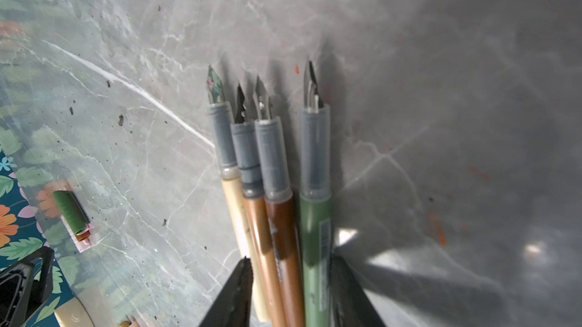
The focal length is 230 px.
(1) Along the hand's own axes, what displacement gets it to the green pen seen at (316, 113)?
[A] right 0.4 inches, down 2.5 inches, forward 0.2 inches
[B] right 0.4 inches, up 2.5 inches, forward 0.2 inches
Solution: [B] right 0.4 inches, up 2.5 inches, forward 0.2 inches
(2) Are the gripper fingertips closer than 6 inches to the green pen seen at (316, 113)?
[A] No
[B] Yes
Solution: [B] Yes
